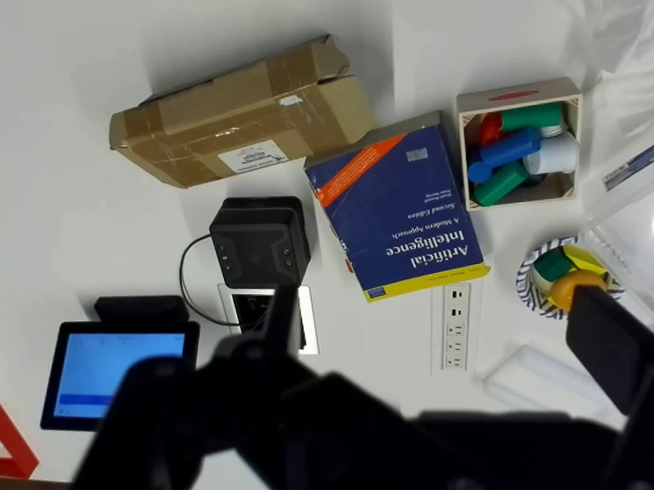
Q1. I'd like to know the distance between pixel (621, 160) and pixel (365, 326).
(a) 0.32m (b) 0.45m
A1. (b)

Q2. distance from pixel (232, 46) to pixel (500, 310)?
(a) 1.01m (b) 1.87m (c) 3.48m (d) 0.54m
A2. (d)

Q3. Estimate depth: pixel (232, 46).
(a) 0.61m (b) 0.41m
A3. (a)

